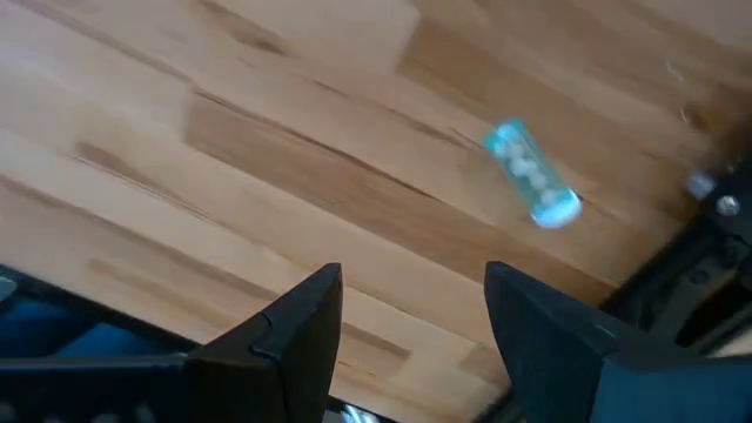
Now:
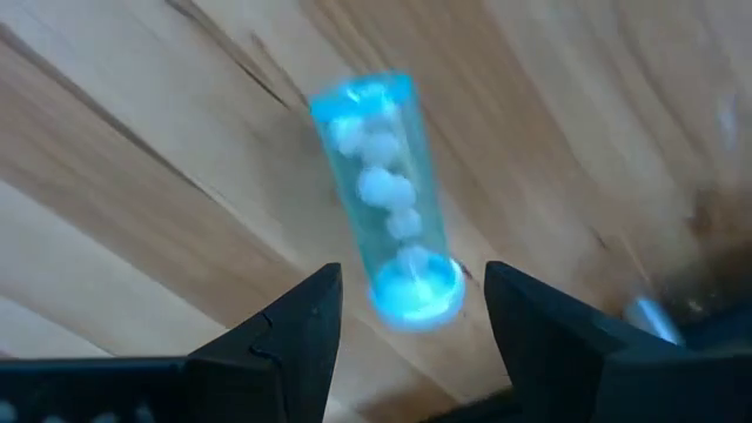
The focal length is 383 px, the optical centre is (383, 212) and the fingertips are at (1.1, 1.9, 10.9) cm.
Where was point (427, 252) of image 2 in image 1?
[555, 192]
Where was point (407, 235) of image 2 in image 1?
[542, 187]
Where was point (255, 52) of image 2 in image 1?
[452, 133]
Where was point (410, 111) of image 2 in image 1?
[525, 130]
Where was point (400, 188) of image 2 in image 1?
[534, 164]
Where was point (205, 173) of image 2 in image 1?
[440, 192]
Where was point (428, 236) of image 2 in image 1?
[553, 184]
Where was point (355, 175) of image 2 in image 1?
[509, 165]
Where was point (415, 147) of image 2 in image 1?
[534, 144]
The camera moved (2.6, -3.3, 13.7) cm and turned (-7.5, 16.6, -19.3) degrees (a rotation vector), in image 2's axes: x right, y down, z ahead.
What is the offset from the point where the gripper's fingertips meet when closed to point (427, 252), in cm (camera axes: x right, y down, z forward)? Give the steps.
In image 1: (555, 192)
Lens distortion: small
Corrected for the turn = (555, 192) rotated by (7.5, -16.6, 19.3) degrees = (442, 182)
Shift in y = 182 - 252 = -70 px
Pixels from centre = 182 - 212 = -30 px
Depth = (focal length * move down - pixels from centre * move ahead) / shift = (383 * (-3.3) - (-30) * 13.7) / (-70) = (-1263.9 - (-411)) / (-70) = -852.9 / (-70) = 12.2 cm
Right of the camera = (x - centre x) * depth / focal length = (427 - 383) * 12.2 / 383 = 1.4 cm
Down from the camera = (y - centre y) * depth / focal length = (252 - 212) * 12.2 / 383 = 1.3 cm
Offset = (right, down, depth) - fingertips = (1.4, 1.3, 12.2) - (1.1, 1.9, 10.9) = (0.3, -0.6, 1.3) cm
Would closing now pinch that exact spot? maybe
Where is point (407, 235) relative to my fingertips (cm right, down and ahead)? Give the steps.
In image 1: (542, 187)
Lens distortion: small
Corrected for the turn = (542, 187) rotated by (7.5, -16.6, 19.3) degrees = (433, 173)
Shift in y = 173 - 235 = -62 px
Pixels from centre = 173 - 212 = -39 px
Depth = (focal length * move down - pixels from centre * move ahead) / shift = (383 * (-3.3) - (-39) * 13.7) / (-62) = (-1263.9 - (-534.3)) / (-62) = -729.6 / (-62) = 11.8 cm
Right of the camera = (x - centre x) * depth / focal length = (407 - 383) * 11.8 / 383 = 0.7 cm
Down from the camera = (y - centre y) * depth / focal length = (235 - 212) * 11.8 / 383 = 0.7 cm
Offset = (right, down, depth) - fingertips = (0.7, 0.7, 11.8) - (1.1, 1.9, 10.9) = (-0.4, -1.2, 0.9) cm
Would closing now pinch that exact spot? maybe
